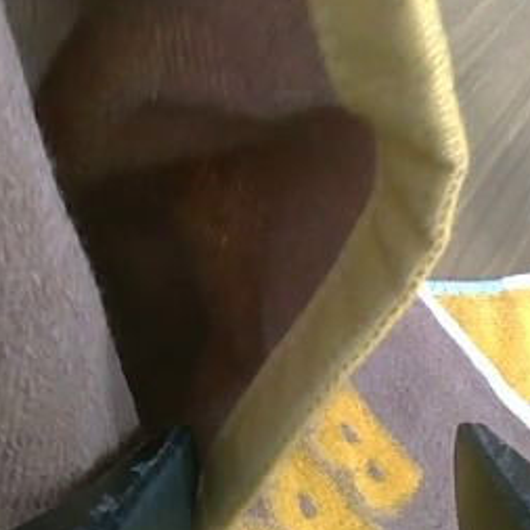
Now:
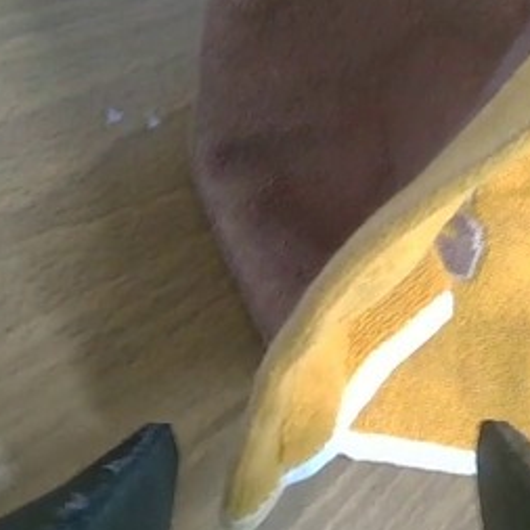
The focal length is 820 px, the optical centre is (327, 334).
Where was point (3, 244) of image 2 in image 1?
out of view
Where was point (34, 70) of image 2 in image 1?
out of view
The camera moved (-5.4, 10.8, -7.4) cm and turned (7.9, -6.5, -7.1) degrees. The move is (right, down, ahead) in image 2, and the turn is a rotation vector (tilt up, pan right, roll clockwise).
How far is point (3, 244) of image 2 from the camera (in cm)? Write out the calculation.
Match in image 1: out of view, so can't triangulate
Depth by eye ≈ 16.1 cm
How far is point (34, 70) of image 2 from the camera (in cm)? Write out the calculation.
Match in image 1: out of view, so can't triangulate
Depth by eye ≈ 17.9 cm
